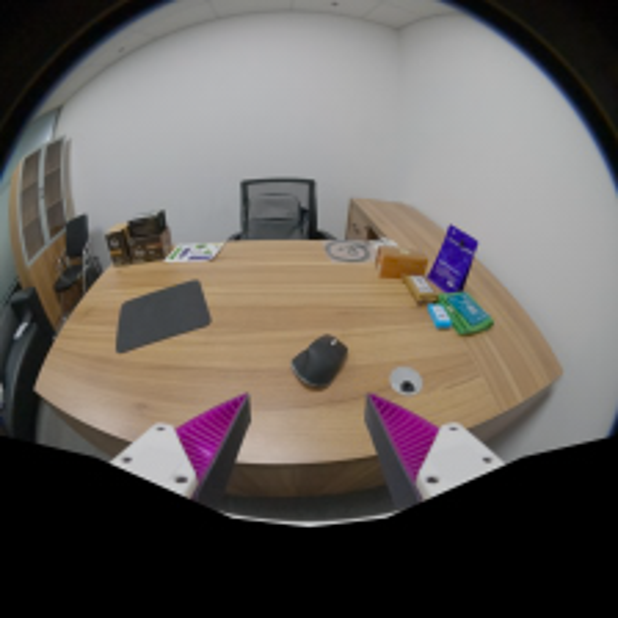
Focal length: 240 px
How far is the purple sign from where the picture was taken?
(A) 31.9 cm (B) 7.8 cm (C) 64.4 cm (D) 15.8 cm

(C)

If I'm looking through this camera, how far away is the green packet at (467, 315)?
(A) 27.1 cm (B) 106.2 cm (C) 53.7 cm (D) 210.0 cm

(C)

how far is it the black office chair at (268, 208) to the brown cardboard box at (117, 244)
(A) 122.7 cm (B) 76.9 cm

(B)

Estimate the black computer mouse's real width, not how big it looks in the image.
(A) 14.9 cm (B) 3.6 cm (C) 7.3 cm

(C)

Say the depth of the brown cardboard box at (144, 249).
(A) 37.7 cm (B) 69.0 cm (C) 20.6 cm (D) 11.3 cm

(B)

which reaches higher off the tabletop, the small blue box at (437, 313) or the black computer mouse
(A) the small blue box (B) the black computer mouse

(B)

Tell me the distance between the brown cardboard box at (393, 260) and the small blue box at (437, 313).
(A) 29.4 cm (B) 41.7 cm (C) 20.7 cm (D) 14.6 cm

(C)

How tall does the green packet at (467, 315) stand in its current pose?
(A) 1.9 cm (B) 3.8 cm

(B)

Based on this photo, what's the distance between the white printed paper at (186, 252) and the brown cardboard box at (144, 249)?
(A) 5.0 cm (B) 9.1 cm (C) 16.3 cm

(C)

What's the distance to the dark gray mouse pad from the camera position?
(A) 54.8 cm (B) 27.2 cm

(A)

